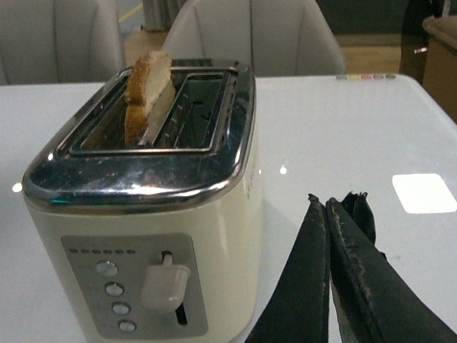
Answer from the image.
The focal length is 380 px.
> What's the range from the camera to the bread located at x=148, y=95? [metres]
Approximately 0.316 m.
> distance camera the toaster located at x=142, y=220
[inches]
Looks like 8.9 in.
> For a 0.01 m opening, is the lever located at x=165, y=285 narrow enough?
nope
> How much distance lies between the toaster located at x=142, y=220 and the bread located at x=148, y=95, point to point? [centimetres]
approx 12.3 cm
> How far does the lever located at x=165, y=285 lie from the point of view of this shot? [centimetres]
Estimated at 22.8 cm.
